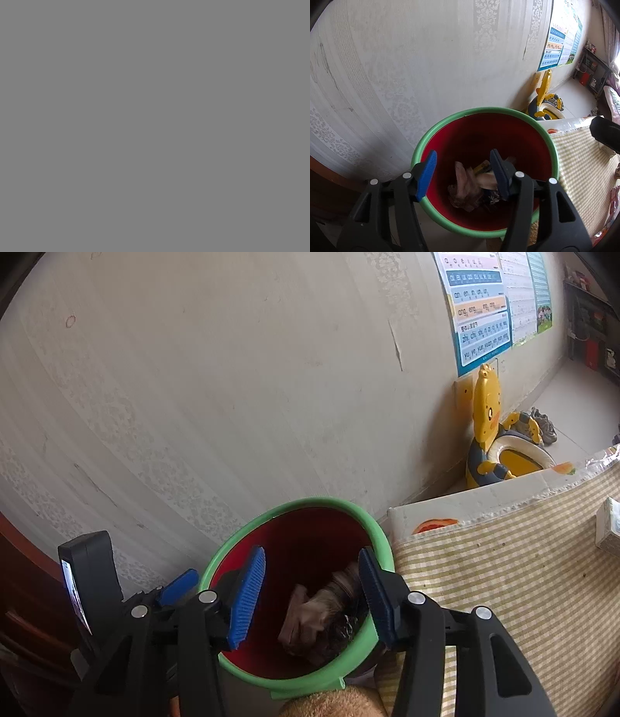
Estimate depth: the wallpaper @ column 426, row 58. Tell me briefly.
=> The wallpaper @ column 426, row 58 lies at roughly 22.4 cm from the camera.
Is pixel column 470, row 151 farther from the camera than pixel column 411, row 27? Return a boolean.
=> true
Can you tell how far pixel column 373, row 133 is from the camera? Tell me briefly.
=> Measured from the camera, pixel column 373, row 133 is 26.9 cm away.
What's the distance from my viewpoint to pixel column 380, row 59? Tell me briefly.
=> Relative to the camera, pixel column 380, row 59 sits at a depth of 16.4 cm.
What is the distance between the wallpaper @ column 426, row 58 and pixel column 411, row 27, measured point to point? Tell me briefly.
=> From the wallpaper @ column 426, row 58 to pixel column 411, row 27 it is 8.1 cm.
